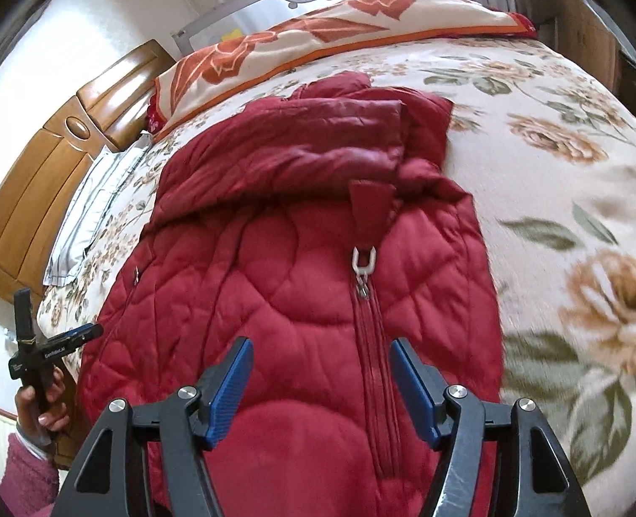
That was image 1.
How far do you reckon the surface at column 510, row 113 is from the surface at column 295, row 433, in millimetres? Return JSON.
{"result_mm": 460}

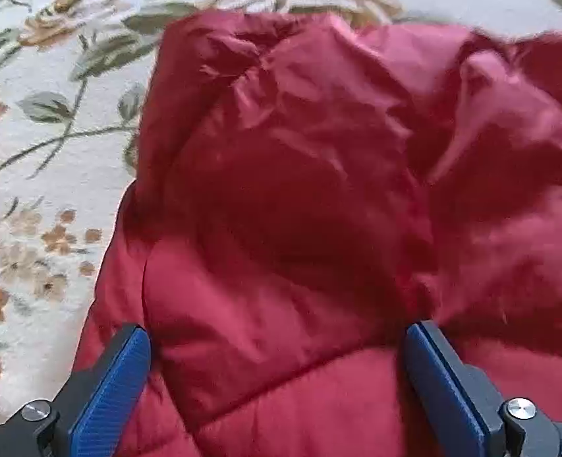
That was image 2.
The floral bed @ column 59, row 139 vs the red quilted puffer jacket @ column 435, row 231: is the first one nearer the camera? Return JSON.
{"result": false}

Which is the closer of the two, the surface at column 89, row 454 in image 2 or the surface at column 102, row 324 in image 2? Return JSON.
{"result": "surface at column 89, row 454 in image 2"}

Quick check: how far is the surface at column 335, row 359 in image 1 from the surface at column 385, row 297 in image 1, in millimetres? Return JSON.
{"result_mm": 53}

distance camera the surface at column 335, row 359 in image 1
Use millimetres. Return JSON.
{"result_mm": 152}

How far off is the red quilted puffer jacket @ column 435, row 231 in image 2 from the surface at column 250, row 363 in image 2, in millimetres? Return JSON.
{"result_mm": 71}

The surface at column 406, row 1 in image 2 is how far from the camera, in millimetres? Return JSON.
{"result_mm": 310}

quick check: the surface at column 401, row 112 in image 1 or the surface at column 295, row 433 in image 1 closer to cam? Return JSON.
{"result": "surface at column 295, row 433 in image 1"}

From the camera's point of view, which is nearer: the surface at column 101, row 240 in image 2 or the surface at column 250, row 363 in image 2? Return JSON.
{"result": "surface at column 250, row 363 in image 2"}

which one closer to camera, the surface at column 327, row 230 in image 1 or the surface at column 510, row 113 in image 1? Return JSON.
{"result": "surface at column 327, row 230 in image 1"}

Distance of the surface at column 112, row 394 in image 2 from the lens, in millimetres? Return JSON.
{"result_mm": 87}

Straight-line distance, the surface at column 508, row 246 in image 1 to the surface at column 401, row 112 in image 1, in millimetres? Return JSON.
{"result_mm": 158}

